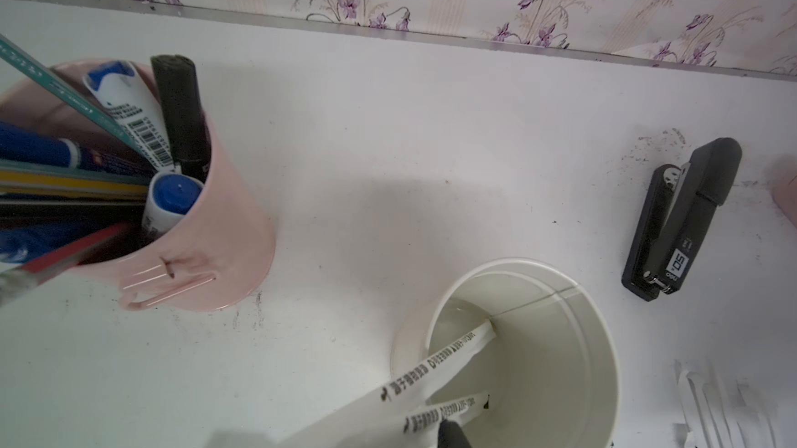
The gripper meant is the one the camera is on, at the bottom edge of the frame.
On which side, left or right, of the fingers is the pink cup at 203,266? left
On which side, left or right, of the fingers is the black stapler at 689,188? right
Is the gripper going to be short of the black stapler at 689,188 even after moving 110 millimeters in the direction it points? yes
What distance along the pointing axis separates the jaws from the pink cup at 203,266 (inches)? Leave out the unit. 3.1
